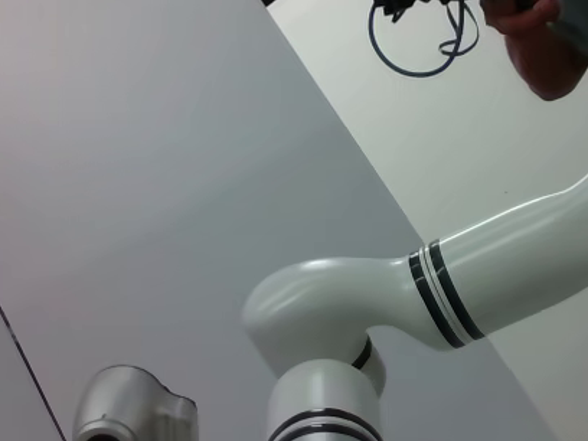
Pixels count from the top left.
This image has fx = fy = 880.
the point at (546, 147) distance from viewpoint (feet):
9
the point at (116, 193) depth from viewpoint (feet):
3
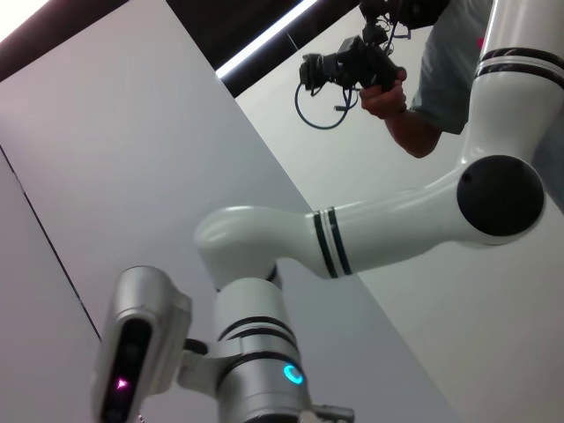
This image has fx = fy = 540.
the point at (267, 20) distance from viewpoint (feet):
14
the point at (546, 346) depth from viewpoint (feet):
8
